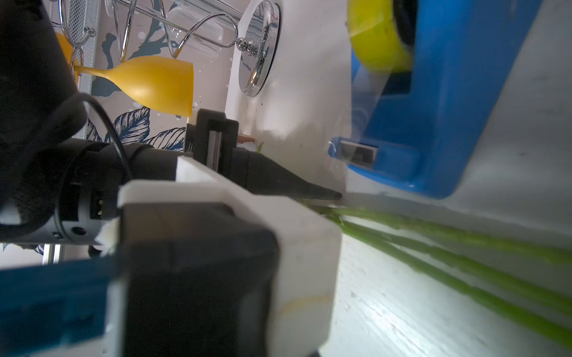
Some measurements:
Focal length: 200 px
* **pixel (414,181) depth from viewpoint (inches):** 4
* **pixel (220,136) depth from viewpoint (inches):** 4
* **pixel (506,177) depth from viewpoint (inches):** 3
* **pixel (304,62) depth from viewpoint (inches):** 9
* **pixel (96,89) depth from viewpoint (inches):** 21
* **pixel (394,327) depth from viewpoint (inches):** 4
